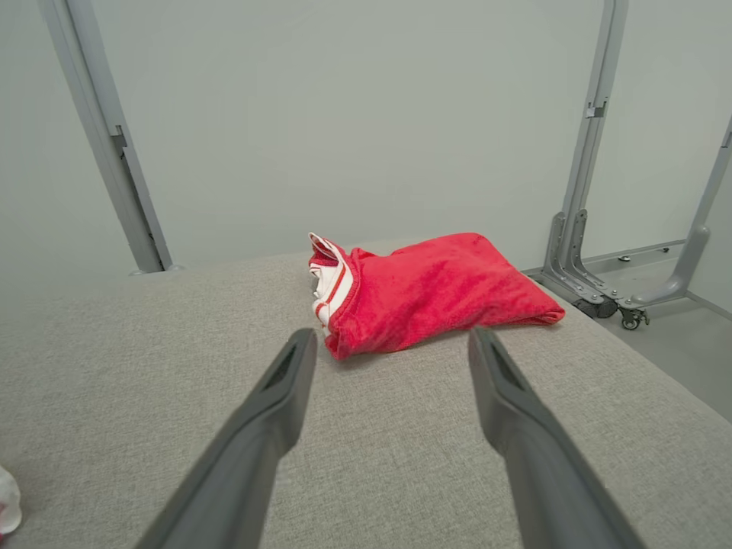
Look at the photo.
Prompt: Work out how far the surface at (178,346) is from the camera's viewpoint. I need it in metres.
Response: 0.304 metres

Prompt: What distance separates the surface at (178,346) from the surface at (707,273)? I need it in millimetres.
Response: 1083 millimetres

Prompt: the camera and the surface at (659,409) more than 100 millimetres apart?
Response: yes

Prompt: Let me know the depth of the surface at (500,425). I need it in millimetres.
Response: 77 millimetres

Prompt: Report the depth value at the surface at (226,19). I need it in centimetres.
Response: 65.5 centimetres

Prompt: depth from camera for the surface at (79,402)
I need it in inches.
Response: 9.9 inches

